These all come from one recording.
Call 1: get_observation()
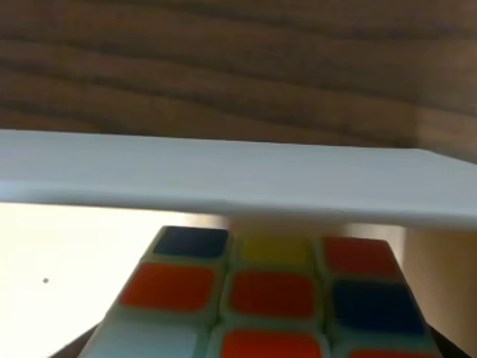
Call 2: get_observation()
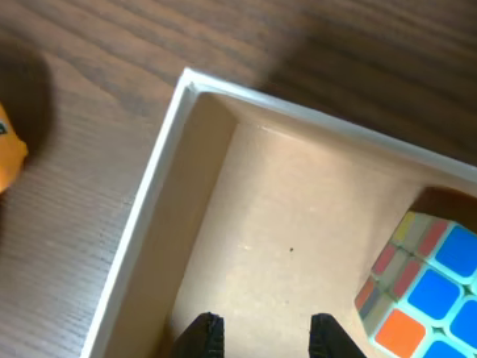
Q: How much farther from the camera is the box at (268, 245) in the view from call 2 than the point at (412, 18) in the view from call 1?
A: 7.8 cm
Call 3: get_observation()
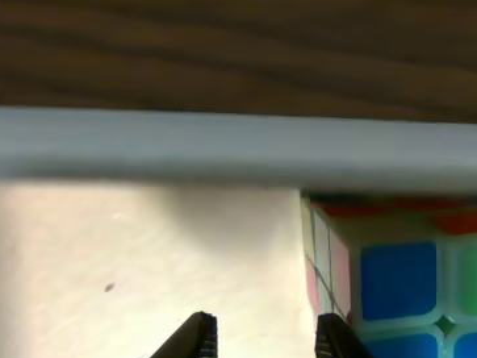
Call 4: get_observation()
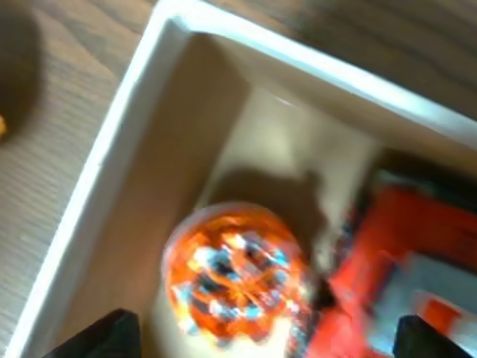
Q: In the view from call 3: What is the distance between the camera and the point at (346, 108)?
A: approximately 13.3 cm
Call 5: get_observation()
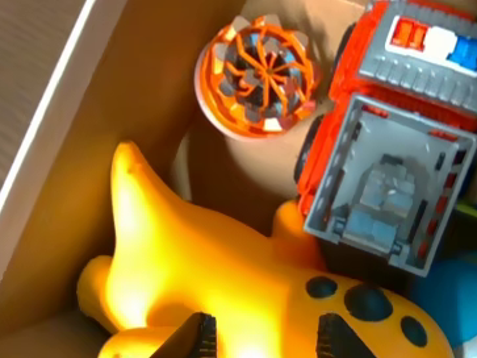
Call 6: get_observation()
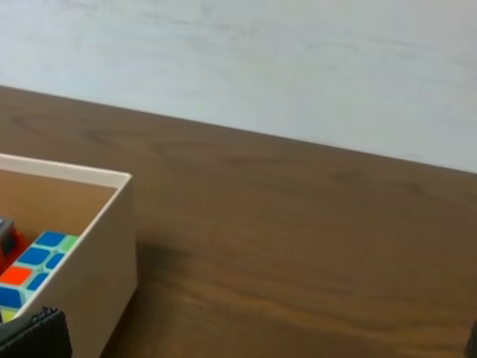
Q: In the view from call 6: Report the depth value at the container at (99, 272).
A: approximately 26.2 cm
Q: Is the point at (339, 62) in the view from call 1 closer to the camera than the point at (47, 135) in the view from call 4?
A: yep
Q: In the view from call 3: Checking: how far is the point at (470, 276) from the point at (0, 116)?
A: approximately 13.3 cm
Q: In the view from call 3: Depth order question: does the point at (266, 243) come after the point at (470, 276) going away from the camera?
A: yep
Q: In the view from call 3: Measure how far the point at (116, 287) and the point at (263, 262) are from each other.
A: approximately 4.9 cm
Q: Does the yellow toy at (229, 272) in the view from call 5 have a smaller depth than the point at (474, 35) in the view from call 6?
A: yep
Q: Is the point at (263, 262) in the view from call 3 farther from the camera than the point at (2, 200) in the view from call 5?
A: yep
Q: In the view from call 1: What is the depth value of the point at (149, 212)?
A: approximately 15.5 cm
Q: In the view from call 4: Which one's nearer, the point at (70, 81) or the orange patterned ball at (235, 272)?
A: the orange patterned ball at (235, 272)
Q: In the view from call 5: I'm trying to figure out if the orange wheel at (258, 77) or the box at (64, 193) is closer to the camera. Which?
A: the box
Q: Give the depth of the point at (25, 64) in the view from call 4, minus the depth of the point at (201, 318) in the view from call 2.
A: 10.5 cm
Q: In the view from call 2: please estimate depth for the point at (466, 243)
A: approximately 15.2 cm
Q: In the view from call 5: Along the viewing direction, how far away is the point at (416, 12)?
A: approximately 13.2 cm
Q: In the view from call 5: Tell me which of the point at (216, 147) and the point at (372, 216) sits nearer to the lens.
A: the point at (372, 216)
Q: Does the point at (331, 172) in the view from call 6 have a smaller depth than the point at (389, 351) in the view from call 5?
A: nope
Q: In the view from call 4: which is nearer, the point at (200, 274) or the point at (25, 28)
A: the point at (200, 274)
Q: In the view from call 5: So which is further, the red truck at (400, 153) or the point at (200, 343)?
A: the red truck at (400, 153)
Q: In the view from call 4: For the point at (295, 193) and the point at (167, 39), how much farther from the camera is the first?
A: approximately 9.0 cm
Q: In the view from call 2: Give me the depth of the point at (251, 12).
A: approximately 21.8 cm
